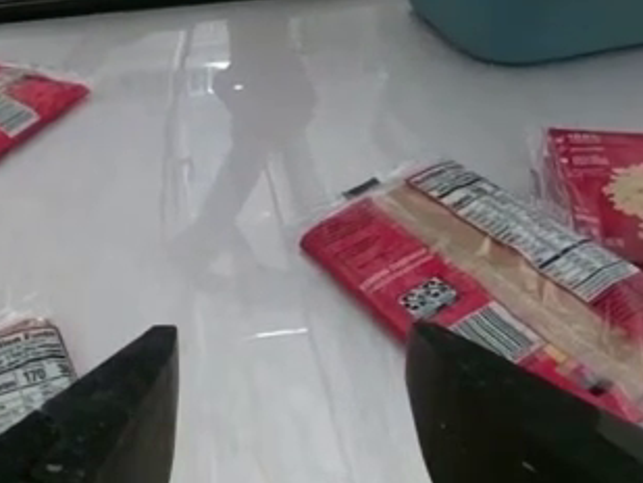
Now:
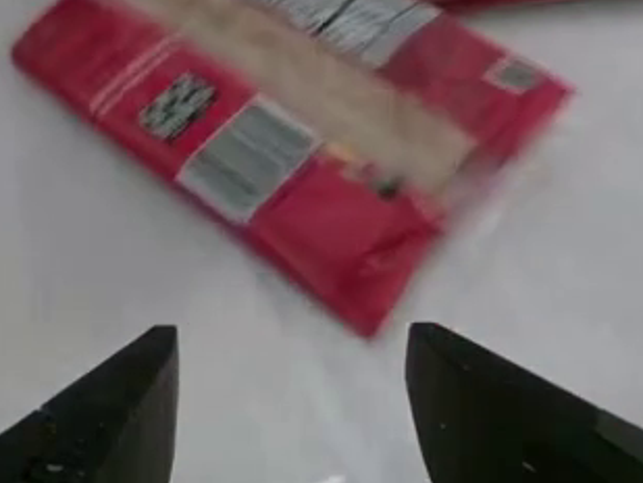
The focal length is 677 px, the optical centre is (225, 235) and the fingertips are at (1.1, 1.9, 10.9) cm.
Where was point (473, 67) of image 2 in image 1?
out of view
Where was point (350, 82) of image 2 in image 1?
[565, 306]
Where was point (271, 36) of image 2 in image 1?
[504, 262]
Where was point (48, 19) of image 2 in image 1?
[330, 222]
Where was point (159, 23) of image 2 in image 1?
[417, 239]
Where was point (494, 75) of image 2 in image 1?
out of view
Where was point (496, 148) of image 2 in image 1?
out of view
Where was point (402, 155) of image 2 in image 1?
[608, 366]
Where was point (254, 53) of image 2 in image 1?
[490, 272]
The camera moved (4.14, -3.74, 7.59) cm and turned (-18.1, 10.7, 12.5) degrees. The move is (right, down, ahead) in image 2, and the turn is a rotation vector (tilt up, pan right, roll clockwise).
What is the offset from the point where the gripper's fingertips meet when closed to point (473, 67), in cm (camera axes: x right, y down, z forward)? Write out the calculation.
In image 1: out of view, so can't triangulate
Depth by eye ≈ 21.1 cm
Right of the camera = (x - centre x) × depth / focal length = (473 - 225) × 21.1 / 677 = 7.7 cm
Down from the camera = (y - centre y) × depth / focal length = (67 - 235) × 21.1 / 677 = -5.2 cm
Offset = (right, down, depth) - fingertips = (7.7, -5.2, 21.1) - (1.1, 1.9, 10.9) = (6.6, -7.1, 10.2) cm
Would the fingertips close on that exact spot? no
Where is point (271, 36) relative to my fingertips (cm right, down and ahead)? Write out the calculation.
In image 1: (504, 262)
Lens distortion: small
Without the rotation = (504, 262) rotated by (18.1, -10.7, -12.5) degrees = (351, 1)
Shift in x = 351 - 271 = 80 px
Pixels from centre = 351 - 225 = 126 px
Depth = (focal length × move right - pixels from centre × move ahead) / shift = (677 × 4.14 - 126 × 7.59) / 80 = (2802.78 - 956.34) / 80 = 1846.44 / 80 = 23.1 cm
Right of the camera = (x - centre x) × depth / focal length = (271 - 225) × 23.1 / 677 = 1.6 cm
Down from the camera = (y - centre y) × depth / focal length = (36 - 235) × 23.1 / 677 = -6.8 cm
Offset = (right, down, depth) - fingertips = (1.6, -6.8, 23.1) - (1.1, 1.9, 10.9) = (0.5, -8.7, 12.2) cm
Would the fingertips close on that exact spot? no
